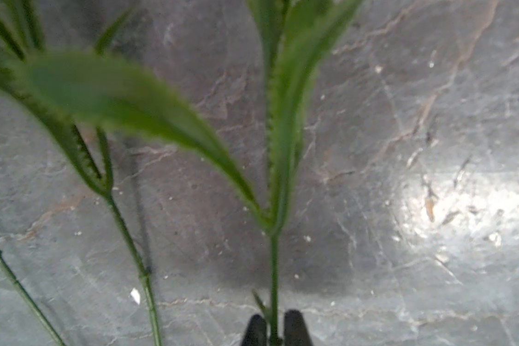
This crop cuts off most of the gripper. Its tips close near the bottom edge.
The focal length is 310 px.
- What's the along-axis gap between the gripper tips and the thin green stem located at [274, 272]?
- 1.5cm
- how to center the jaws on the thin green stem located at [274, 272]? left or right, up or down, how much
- right by 0.0cm, then up by 0.7cm
